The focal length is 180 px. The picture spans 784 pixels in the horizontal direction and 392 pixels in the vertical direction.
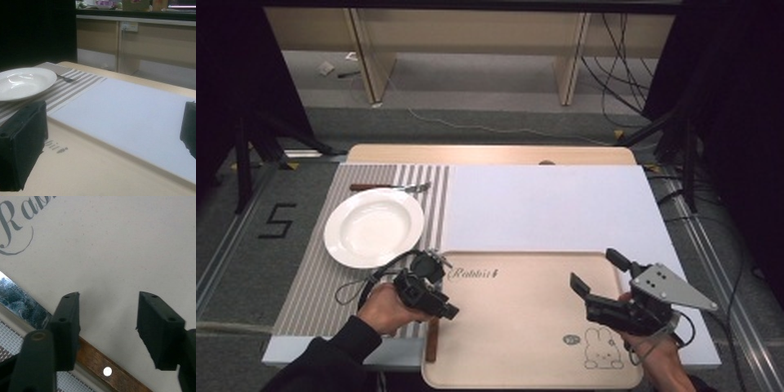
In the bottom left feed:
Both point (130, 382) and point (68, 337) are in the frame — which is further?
point (130, 382)

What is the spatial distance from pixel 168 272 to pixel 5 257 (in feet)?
0.416

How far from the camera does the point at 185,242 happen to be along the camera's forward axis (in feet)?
0.527

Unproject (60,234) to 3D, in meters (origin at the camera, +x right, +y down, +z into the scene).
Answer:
(-0.027, -0.044, 0.128)

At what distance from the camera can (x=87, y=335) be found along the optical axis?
126 mm

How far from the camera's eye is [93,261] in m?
0.133

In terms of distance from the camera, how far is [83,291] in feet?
0.423

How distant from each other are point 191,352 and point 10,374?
0.064 meters

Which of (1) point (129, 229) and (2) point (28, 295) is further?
(1) point (129, 229)

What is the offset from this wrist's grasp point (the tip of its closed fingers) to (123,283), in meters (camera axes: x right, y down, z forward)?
(0.012, -0.016, 0.025)

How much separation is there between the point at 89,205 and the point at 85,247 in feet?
0.114

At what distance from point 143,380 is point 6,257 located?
133 millimetres

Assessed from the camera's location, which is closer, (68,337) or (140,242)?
(68,337)

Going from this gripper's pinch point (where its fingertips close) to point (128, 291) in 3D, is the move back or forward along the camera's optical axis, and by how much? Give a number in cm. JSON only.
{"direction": "forward", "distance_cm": 2.6}

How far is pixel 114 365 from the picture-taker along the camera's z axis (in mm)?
126

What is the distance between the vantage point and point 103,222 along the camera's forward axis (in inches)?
5.46

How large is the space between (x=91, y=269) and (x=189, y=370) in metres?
0.090

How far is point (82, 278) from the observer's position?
129mm

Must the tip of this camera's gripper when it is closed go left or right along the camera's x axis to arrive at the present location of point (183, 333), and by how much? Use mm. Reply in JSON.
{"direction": "right", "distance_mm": 26}

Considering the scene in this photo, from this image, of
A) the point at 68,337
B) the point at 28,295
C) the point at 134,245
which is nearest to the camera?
the point at 68,337

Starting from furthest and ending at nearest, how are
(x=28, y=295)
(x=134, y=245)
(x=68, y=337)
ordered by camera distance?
1. (x=134, y=245)
2. (x=28, y=295)
3. (x=68, y=337)

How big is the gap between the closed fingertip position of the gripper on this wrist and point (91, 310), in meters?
0.020

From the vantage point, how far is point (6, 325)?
0.113m

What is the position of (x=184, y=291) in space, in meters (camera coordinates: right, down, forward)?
(0.075, -0.002, 0.155)

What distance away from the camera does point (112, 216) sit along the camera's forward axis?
14.2 centimetres

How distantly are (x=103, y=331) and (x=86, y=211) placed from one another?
0.091m

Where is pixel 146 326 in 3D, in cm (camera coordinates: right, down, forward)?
(2.4, 1.6, 8.8)
